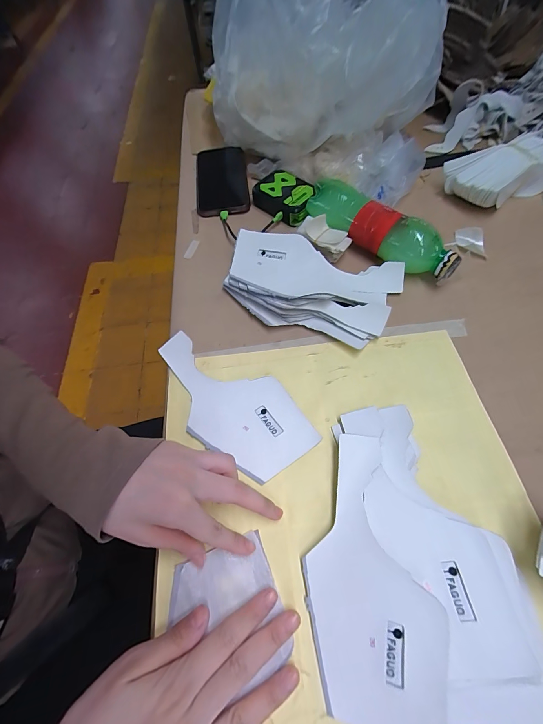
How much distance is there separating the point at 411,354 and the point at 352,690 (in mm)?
285

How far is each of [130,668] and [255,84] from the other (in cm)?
66.2

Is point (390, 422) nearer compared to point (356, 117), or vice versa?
point (390, 422)

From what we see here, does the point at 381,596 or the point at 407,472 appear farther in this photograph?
the point at 407,472

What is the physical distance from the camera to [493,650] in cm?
20.4

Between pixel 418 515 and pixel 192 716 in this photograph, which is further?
pixel 418 515

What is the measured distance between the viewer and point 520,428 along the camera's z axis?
292mm

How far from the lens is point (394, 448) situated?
0.910 ft

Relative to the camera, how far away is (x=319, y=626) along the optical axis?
0.746ft

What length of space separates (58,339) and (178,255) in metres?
1.16

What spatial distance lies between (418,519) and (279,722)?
0.545ft

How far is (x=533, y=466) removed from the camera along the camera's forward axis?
0.906ft

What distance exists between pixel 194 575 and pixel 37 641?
0.607 ft

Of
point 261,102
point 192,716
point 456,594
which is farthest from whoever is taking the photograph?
point 261,102

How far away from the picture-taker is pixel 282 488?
28.0 centimetres

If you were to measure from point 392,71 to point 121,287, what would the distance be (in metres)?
1.26

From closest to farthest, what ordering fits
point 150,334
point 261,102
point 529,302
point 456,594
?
point 456,594, point 529,302, point 261,102, point 150,334

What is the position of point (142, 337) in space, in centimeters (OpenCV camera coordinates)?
(-51.5, -9.8, 123.0)

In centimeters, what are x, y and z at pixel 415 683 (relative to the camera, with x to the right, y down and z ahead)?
(9.4, 21.0, 20.1)

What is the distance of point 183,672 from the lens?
8.00 inches

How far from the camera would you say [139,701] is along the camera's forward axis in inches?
7.53

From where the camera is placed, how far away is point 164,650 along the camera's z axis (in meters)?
0.21

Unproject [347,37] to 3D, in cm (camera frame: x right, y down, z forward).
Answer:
(8.4, -35.8, 34.1)
